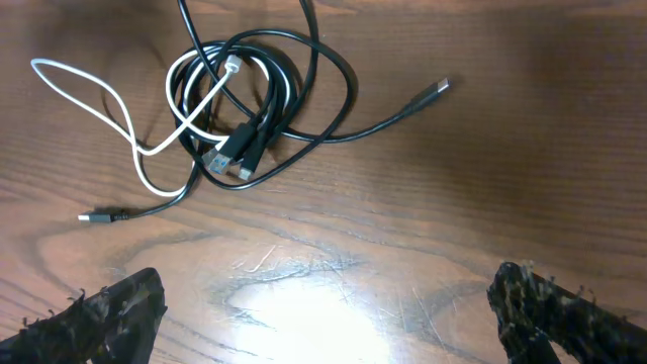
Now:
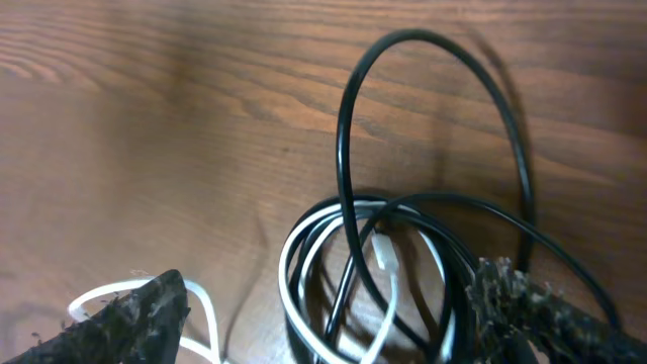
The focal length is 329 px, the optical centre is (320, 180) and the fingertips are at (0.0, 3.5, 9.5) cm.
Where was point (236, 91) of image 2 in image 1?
out of view
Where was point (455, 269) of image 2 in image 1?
[273, 73]
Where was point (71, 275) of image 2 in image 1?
out of view
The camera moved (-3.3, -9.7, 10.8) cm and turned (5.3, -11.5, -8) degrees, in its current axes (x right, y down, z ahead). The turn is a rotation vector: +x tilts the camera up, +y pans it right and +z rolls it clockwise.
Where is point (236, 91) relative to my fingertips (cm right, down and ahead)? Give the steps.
Same point in image 1: out of view, so can't triangulate
Depth: about 23.2 cm
Right of the camera = (x - centre x) * depth / focal length = (236 - 320) * 23.2 / 329 = -5.9 cm
Down from the camera = (y - centre y) * depth / focal length = (91 - 180) * 23.2 / 329 = -6.3 cm
Offset = (right, down, depth) - fingertips = (-5.9, -6.3, 23.2) - (0.0, 3.5, 9.5) = (-5.9, -9.8, 13.7) cm
Between the fingers? no
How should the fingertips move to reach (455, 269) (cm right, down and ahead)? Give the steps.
Same point in image 1: (273, 73)
Lens distortion: small
With the camera's turn undone = (273, 73) rotated by (-5.3, 11.5, 8) degrees = (352, 105)
Parallax in y = 105 - 269 = -164 px
Pixels from centre = 105 - 180 = -75 px
Depth = (focal length * move down - pixels from centre * move ahead) / parallax = (329 * (-9.7) - (-75) * 10.8) / (-164) = (-3191.3 - (-810)) / (-164) = -2381.3 / (-164) = 14.5 cm
Right of the camera = (x - centre x) * depth / focal length = (455 - 320) * 14.5 / 329 = 5.9 cm
Down from the camera = (y - centre y) * depth / focal length = (269 - 180) * 14.5 / 329 = 3.9 cm
Offset = (right, down, depth) - fingertips = (5.9, 3.9, 14.5) - (0.0, 3.5, 9.5) = (5.9, 0.4, 5.0) cm
Between the fingers? no
